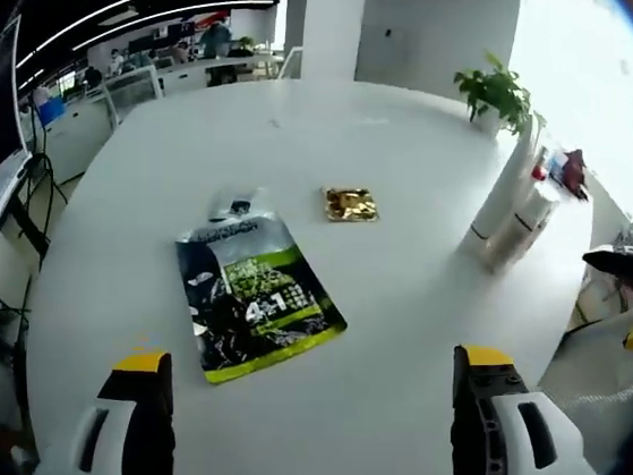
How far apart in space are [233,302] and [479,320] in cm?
23.5

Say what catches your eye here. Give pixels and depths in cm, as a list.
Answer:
- green pouch [254,298]: 19.1 cm

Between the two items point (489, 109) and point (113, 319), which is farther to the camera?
point (489, 109)

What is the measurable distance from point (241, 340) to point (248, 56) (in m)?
3.054

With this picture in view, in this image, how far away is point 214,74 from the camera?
2494 mm

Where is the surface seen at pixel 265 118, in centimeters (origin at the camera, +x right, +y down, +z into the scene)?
(-11.4, -26.9, 48.6)

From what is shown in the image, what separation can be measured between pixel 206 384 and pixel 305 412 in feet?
0.243

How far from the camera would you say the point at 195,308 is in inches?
6.89

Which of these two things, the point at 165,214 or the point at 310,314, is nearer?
the point at 310,314

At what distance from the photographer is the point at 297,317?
7.24 inches

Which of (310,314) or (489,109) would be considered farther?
(489,109)

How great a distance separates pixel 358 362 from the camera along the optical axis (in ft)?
0.535

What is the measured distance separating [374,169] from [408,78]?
3.014 metres

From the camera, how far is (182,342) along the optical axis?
6.18 inches

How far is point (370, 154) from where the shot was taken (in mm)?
394

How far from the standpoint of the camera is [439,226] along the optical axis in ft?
0.919

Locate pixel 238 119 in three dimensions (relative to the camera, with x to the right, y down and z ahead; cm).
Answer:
(-17.5, -26.7, 47.6)

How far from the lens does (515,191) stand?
17.5 centimetres
